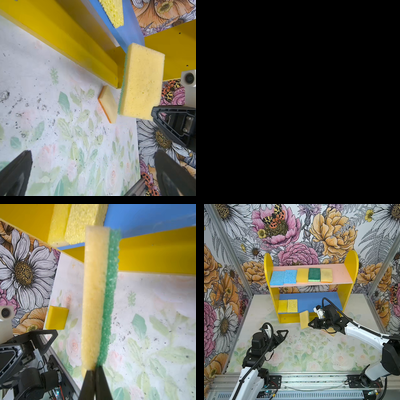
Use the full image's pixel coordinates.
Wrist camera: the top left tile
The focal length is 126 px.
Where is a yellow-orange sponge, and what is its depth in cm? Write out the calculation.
Pixel: (108, 104)
Endpoints: (101, 89), (115, 121)
Size in the image = √((115 − 101)² + (121 − 89)²) = 35 px
True size ≈ 12.6 cm
Distance from the camera = focal length × true size ÷ size in the image = 126 × 12.6 ÷ 35 = 45.4 cm
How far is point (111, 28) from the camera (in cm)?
22.5
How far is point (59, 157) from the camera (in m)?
0.255
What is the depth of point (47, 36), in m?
0.261
